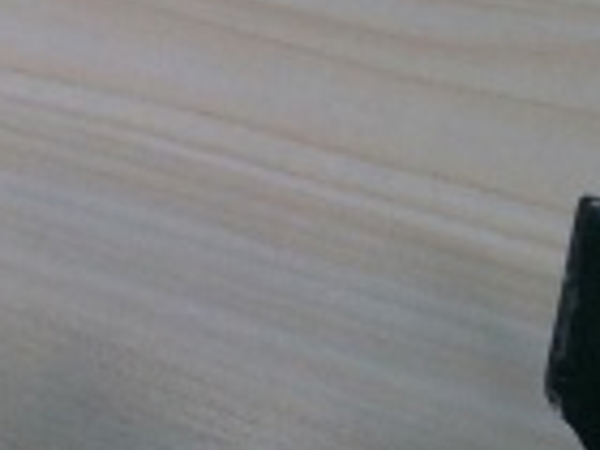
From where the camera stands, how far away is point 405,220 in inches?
5.88

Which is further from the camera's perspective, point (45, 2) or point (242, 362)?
point (45, 2)

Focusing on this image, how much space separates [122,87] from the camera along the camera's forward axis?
0.522ft

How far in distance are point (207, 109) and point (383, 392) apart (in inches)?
2.18

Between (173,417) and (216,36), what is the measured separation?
2.83 inches

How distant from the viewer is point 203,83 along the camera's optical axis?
16.1 cm

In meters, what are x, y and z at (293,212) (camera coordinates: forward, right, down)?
(0.148, -0.001, -0.002)

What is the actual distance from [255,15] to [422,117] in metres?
0.036

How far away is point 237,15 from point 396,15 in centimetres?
2.8

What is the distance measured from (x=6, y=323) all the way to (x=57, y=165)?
0.029 meters

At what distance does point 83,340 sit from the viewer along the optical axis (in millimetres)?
133

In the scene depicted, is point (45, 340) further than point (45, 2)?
No

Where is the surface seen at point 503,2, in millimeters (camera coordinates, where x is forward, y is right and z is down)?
(177, 36, -40)

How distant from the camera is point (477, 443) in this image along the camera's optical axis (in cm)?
13.1

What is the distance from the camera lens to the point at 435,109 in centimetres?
16.2

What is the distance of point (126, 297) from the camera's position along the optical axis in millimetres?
137

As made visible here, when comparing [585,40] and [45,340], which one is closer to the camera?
[45,340]

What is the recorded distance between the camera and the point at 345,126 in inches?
6.23

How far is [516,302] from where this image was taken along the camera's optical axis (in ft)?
0.470

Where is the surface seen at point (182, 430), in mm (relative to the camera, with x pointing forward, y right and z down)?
(128, -16, 28)
